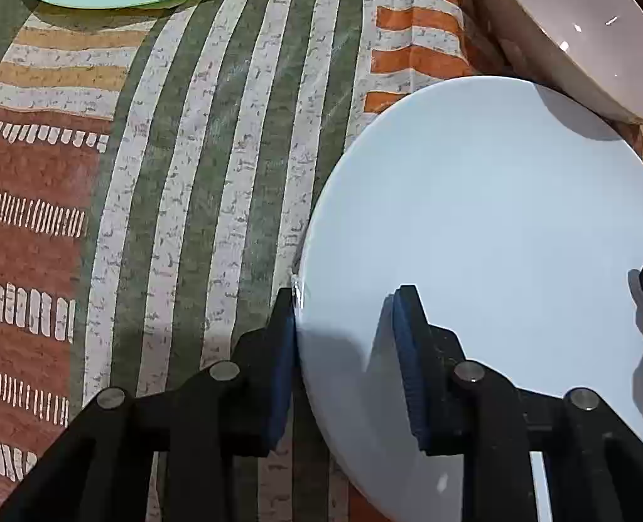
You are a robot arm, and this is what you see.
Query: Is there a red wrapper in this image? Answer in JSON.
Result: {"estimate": false}
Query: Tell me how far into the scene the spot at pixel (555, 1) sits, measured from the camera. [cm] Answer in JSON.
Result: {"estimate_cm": 17.5}
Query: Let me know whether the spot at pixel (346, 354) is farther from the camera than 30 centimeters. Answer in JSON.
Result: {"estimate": false}
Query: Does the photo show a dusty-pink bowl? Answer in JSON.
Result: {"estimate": true}
